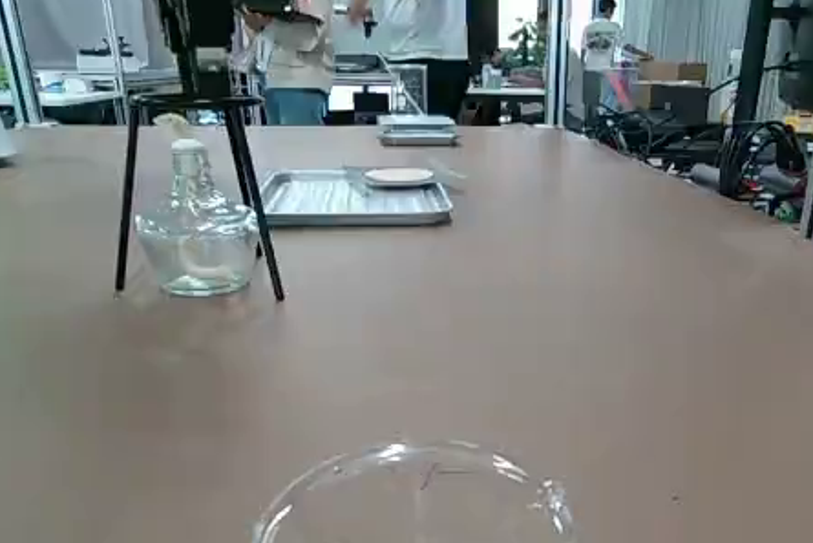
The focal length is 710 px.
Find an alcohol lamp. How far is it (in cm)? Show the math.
Location: (198, 233)
Endpoints: (137, 233), (221, 193)
Span in the image = √((221 − 137)² + (233 − 193)²) = 93 px
Actual span ≈ 6.0 cm
Distance = focal length × actual span / span in the image = 710 × 6.0 / 93 = 45.8 cm
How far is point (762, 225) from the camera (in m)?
0.732
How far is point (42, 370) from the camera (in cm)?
35.8
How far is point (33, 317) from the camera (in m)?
0.430
